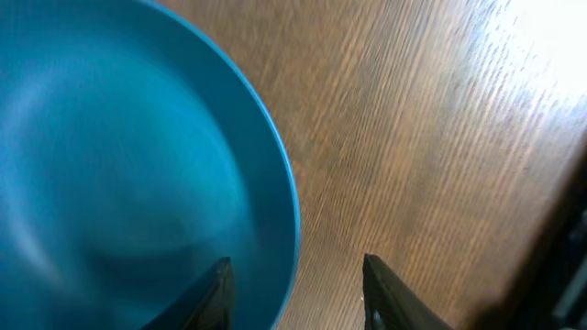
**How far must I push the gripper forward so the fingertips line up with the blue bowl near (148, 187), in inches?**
3.1

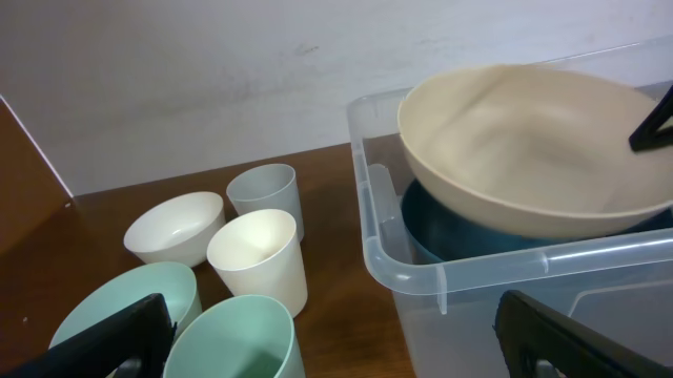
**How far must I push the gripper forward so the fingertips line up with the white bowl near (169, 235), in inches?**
12.0

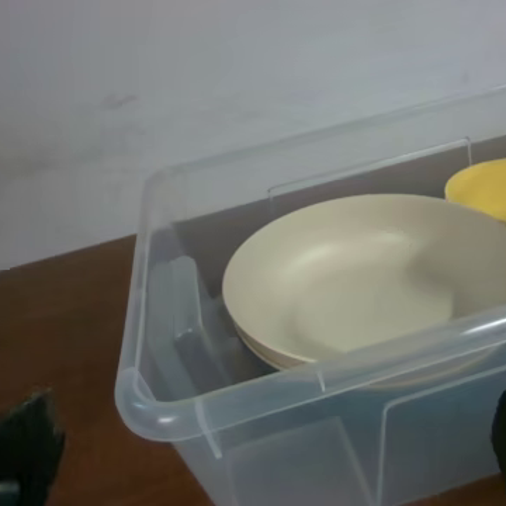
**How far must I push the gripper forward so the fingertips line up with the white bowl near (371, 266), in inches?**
10.6

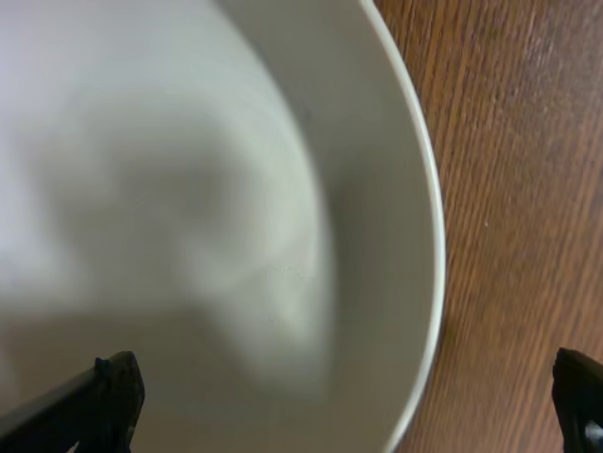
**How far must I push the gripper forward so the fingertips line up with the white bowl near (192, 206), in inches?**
2.5

